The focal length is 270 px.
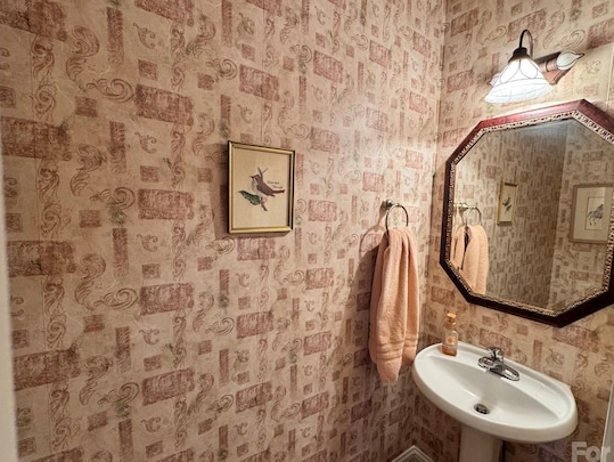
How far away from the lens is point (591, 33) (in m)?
0.97

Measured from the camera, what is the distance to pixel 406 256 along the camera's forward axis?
128 cm

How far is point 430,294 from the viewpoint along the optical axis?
5.12 feet

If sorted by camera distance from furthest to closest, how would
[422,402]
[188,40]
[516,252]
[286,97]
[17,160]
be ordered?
[422,402] > [516,252] > [286,97] > [188,40] > [17,160]

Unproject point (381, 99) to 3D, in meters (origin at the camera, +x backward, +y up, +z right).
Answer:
(-1.27, 0.61, 0.35)

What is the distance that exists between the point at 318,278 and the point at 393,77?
39.9 inches

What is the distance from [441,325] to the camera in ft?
4.89

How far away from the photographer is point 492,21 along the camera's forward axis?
49.5 inches

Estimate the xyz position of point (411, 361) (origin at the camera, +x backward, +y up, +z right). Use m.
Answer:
(-1.37, -0.67, 0.55)

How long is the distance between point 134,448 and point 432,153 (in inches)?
69.6

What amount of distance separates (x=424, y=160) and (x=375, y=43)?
0.61m

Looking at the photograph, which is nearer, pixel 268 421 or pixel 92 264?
pixel 92 264

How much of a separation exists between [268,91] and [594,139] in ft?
4.06

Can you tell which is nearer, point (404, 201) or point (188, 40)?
point (188, 40)

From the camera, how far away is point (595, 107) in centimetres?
97

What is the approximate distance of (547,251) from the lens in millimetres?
1121

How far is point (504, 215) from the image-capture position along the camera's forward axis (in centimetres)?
125

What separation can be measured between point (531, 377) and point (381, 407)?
0.73 m

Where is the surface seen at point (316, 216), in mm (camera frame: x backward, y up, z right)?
(-1130, 59, 43)

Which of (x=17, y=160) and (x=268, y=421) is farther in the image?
(x=268, y=421)

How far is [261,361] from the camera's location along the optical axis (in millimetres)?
1053

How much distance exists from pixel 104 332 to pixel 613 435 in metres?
1.04

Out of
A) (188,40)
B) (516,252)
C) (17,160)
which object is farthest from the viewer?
(516,252)
